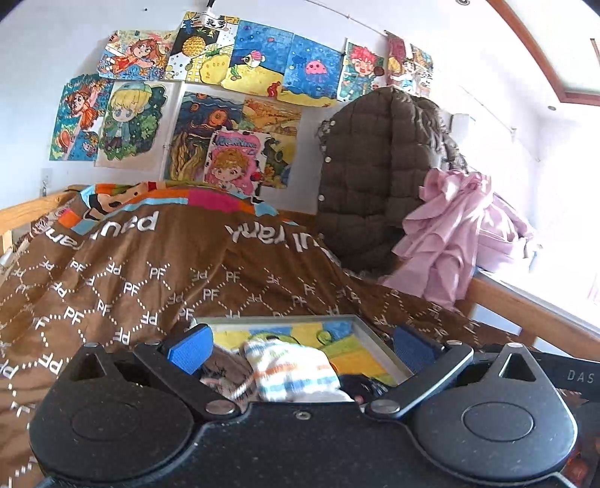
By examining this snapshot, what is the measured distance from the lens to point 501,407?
0.05 m

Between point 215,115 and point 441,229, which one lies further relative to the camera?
point 215,115

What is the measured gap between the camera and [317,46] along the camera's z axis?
41.74 inches

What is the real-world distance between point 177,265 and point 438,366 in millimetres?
603

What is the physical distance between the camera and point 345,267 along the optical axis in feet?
3.04

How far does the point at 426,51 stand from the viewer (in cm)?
126.7

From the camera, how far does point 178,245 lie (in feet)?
2.05

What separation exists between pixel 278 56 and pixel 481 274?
1.17 m

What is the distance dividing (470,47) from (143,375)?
2474mm

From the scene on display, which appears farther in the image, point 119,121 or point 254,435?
point 119,121

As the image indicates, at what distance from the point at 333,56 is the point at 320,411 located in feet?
4.83

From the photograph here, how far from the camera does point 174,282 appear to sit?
0.55m

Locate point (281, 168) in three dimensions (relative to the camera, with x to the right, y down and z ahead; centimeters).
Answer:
(-10.1, -40.0, 118.8)

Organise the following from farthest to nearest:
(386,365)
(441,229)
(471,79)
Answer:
(471,79)
(441,229)
(386,365)

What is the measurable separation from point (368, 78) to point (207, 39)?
0.81 metres

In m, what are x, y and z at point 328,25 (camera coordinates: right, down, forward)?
(0.122, -1.171, 1.036)

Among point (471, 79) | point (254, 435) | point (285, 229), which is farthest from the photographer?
point (471, 79)

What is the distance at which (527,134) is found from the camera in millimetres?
1892

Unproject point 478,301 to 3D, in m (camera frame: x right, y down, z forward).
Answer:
(0.427, 0.103, 0.585)

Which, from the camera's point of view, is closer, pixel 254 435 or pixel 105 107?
pixel 254 435

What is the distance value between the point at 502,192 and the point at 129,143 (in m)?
2.56

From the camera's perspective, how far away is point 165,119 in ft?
3.07

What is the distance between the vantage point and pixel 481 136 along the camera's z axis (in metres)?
1.60
